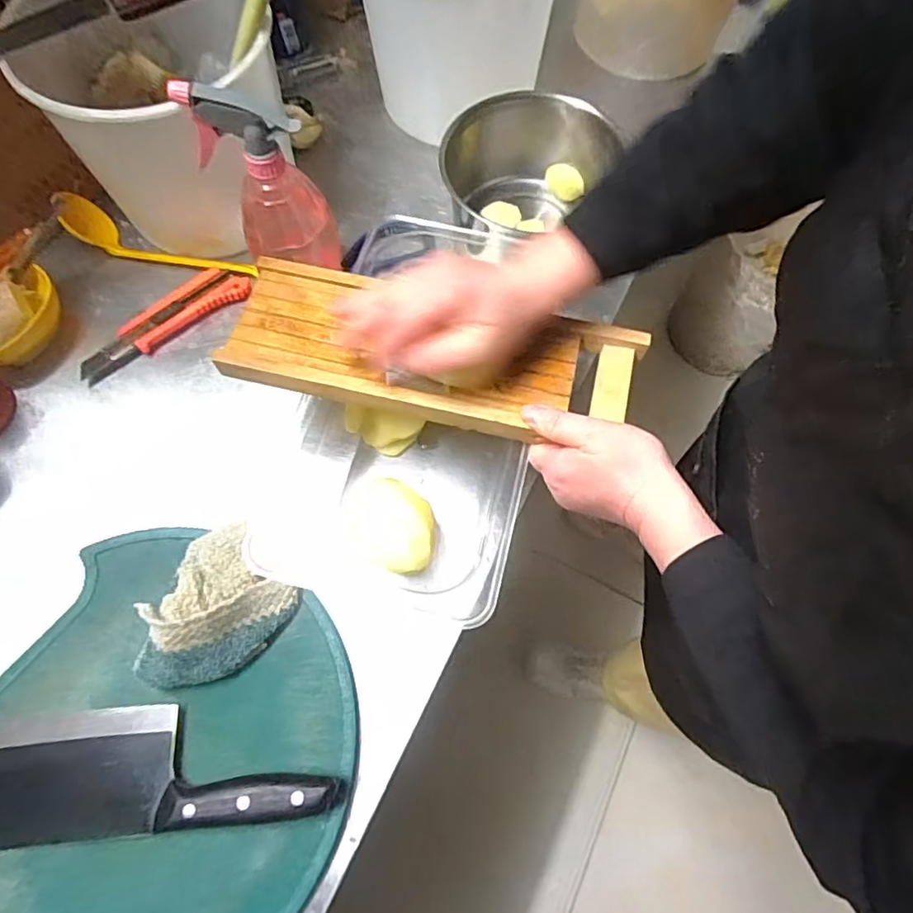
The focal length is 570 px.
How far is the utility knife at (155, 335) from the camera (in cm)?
55.3
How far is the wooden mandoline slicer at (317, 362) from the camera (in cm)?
42.2
